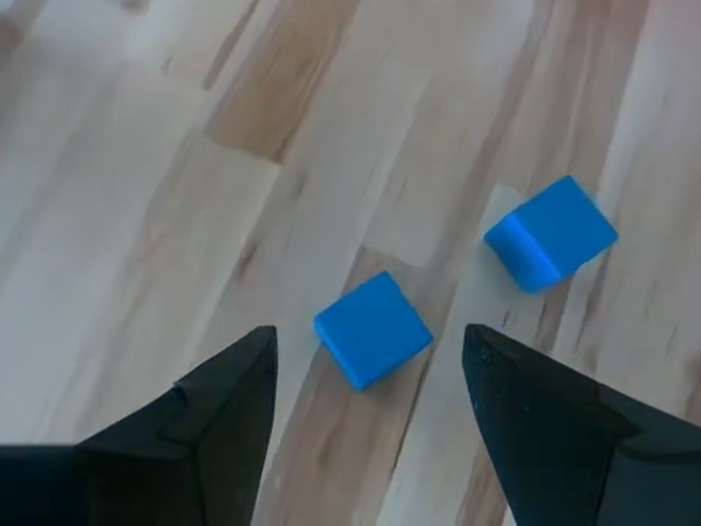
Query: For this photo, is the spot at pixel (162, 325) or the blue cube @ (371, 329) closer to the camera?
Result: The blue cube @ (371, 329).
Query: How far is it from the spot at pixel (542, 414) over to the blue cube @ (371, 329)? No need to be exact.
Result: ~9 centimetres.
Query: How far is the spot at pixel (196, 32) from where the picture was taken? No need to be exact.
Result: ~22 centimetres.
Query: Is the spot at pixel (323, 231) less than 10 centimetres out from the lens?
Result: No.
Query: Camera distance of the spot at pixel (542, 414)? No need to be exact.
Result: ~7 centimetres.
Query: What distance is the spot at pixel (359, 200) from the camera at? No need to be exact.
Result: ~20 centimetres.
